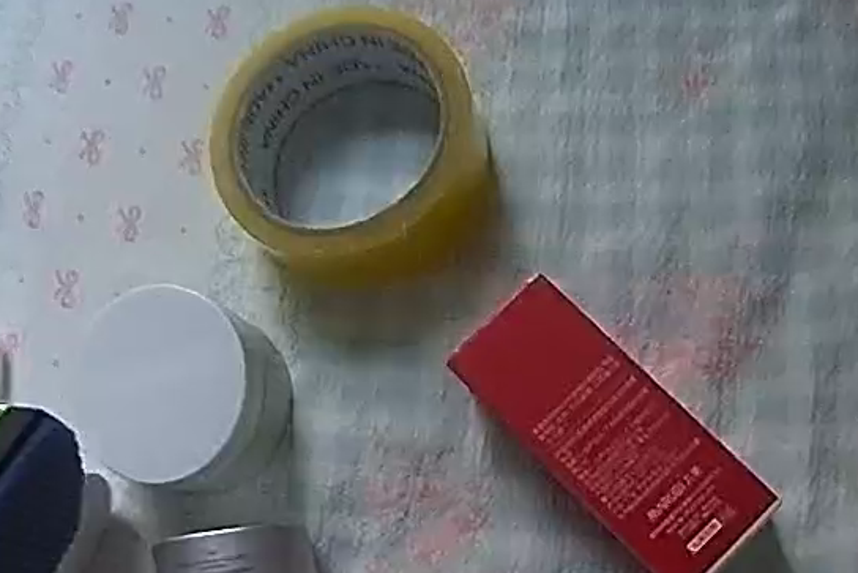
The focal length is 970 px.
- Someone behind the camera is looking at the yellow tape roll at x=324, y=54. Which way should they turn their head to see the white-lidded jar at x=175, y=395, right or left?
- left
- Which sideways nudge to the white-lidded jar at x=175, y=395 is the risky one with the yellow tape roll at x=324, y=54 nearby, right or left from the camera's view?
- right
